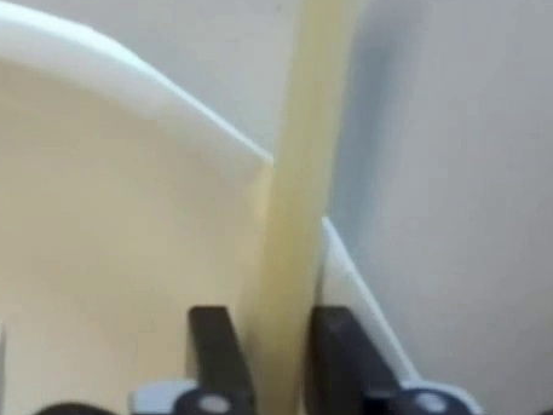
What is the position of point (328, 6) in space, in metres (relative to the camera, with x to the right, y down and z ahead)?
(0.009, -0.040, 0.184)

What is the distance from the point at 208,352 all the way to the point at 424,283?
6.5 centimetres

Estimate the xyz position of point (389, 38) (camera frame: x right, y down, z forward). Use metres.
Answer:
(0.023, -0.036, 0.200)

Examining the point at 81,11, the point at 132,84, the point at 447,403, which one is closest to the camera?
the point at 447,403

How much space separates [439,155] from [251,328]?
0.06 metres

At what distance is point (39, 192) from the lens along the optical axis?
175 millimetres

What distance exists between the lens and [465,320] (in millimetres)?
196

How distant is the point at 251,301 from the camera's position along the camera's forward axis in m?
0.17

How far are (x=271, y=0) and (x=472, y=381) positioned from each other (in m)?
0.09

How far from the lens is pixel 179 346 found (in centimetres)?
18.2

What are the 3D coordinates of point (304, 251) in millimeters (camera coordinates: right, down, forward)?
(5, 8, 173)

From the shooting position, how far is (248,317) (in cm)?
17.5

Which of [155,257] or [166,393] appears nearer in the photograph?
[166,393]

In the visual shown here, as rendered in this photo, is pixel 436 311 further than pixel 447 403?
Yes

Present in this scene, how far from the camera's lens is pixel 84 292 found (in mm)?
179

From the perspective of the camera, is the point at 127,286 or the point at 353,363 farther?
the point at 127,286

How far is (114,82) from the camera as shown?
16.6cm

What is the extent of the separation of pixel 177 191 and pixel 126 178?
0.41 inches

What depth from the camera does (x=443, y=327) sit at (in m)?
0.20

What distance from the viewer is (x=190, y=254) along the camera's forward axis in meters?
0.18

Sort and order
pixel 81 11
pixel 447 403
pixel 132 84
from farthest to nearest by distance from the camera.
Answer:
pixel 81 11
pixel 132 84
pixel 447 403

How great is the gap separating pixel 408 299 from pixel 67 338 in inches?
2.84

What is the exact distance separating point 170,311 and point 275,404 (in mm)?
30
